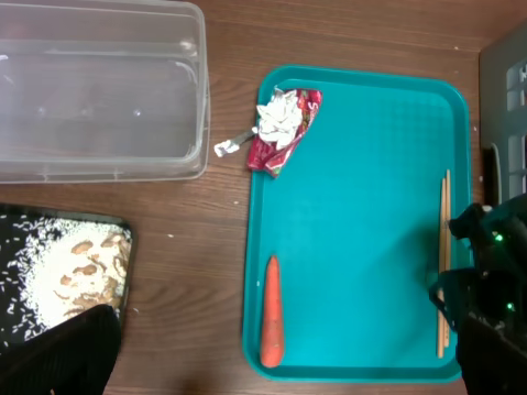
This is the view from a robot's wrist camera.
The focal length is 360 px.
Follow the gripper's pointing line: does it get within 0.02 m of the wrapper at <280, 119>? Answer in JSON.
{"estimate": false}
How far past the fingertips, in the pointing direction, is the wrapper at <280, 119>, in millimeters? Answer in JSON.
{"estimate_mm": 385}
